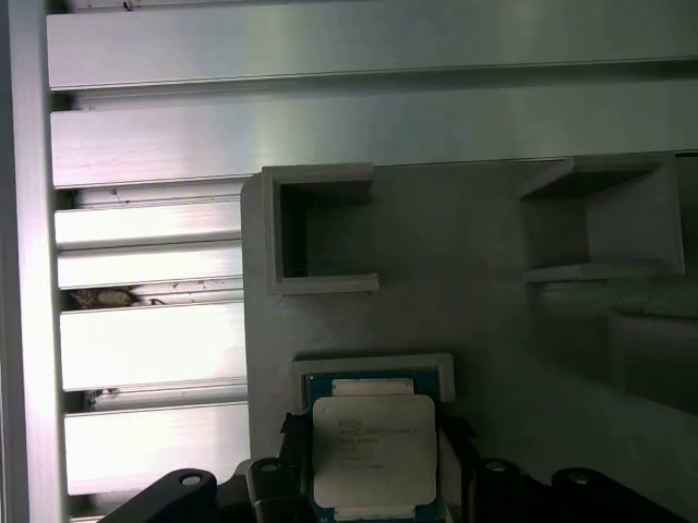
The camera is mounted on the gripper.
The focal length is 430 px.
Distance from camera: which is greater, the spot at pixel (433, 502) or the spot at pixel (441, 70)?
spot at pixel (441, 70)
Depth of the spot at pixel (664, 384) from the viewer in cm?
14.4
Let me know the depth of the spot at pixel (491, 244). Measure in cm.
16.7
